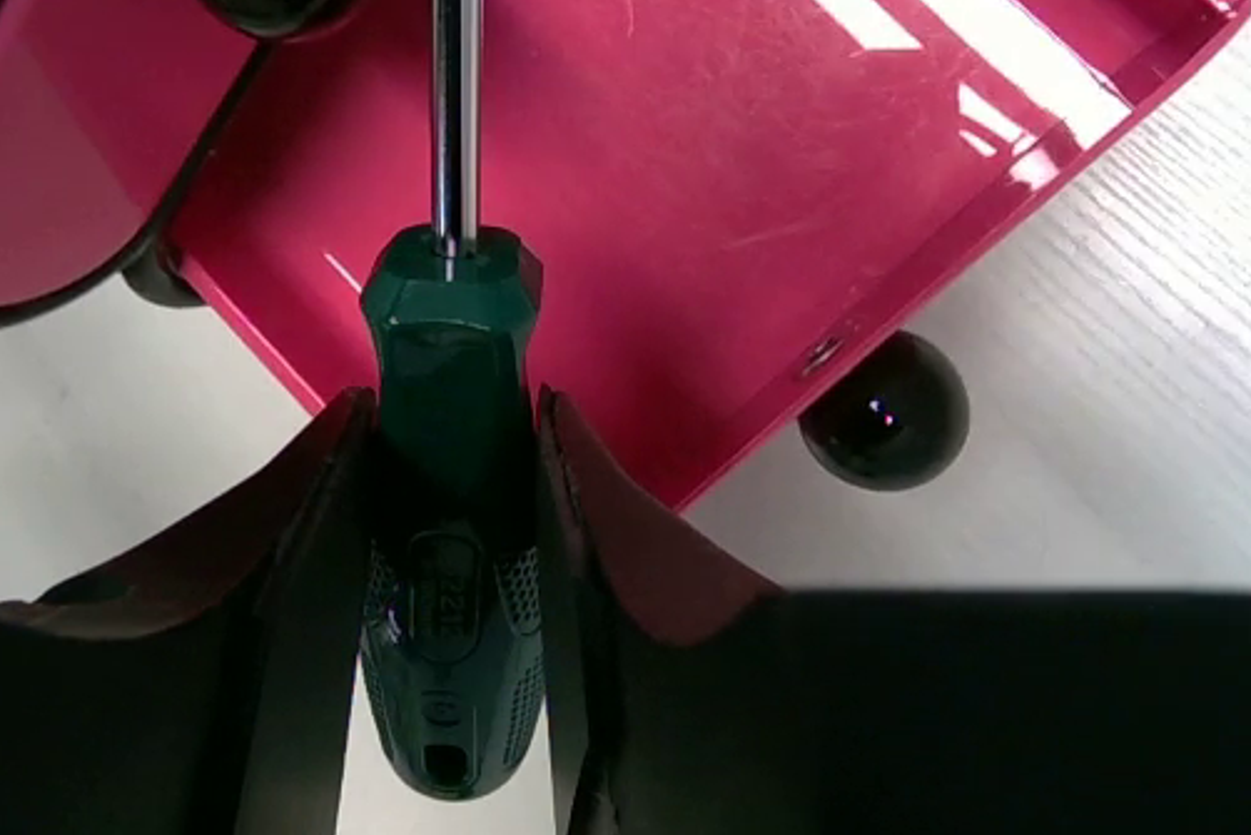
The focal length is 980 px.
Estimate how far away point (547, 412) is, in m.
0.132
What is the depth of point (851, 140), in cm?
19.0
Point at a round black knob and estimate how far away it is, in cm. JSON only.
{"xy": [890, 424], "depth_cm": 17.3}
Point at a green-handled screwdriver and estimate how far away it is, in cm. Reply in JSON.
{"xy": [454, 671], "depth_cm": 13.6}
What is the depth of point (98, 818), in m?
0.050
